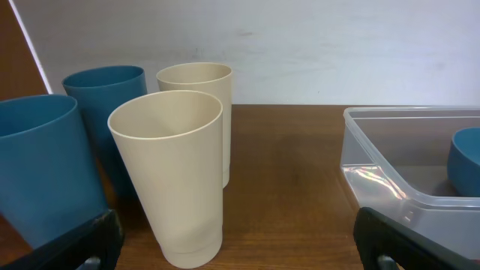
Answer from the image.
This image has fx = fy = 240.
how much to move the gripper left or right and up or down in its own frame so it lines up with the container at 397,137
Move the gripper 24 cm right and 9 cm down.
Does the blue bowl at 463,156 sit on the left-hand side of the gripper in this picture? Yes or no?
No.
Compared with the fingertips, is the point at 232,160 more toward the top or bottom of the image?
The point at 232,160 is nearer the top of the image than the fingertips.
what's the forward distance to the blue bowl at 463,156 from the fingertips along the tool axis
I'd say 18 cm.
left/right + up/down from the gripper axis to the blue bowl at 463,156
It's 27 cm right and 8 cm down.
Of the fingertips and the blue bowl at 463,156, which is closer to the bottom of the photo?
The fingertips are closer to the bottom edge than the blue bowl at 463,156.
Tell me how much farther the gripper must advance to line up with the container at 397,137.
26 cm ahead.
